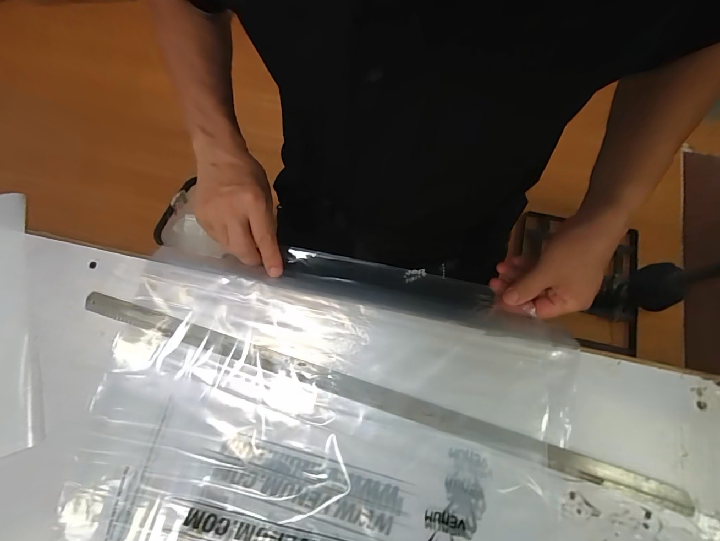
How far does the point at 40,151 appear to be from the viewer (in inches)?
67.79

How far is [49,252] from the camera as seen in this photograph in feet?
1.32

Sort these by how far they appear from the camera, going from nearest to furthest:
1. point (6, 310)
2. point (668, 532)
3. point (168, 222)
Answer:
1. point (668, 532)
2. point (6, 310)
3. point (168, 222)

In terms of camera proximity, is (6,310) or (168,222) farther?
(168,222)

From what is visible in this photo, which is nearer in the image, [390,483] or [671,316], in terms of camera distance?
[390,483]

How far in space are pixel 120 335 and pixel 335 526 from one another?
0.28 meters

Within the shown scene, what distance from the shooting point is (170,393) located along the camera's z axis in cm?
34.8

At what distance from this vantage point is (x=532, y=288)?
14.64 inches

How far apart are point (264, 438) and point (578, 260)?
35.2cm

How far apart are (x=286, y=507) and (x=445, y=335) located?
8.59 inches

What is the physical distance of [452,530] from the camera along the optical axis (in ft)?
1.01

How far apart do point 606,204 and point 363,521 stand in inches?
14.72

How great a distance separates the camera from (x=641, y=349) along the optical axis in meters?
0.96

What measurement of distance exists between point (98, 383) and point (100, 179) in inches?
79.04

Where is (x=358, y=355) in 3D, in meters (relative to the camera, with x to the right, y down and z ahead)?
(-0.002, 0.085, 0.354)

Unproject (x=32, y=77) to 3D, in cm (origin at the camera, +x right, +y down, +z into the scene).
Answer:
(-158.9, -93.2, 171.0)

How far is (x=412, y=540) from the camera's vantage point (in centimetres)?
30.9

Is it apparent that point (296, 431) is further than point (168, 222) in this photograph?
No

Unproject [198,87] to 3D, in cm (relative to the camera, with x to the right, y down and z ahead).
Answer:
(-17.7, -20.1, 38.8)

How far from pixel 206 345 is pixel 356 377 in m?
0.15

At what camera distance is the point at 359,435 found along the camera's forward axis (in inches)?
13.07

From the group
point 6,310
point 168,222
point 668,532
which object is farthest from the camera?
point 168,222

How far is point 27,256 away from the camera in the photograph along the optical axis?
40.0 centimetres
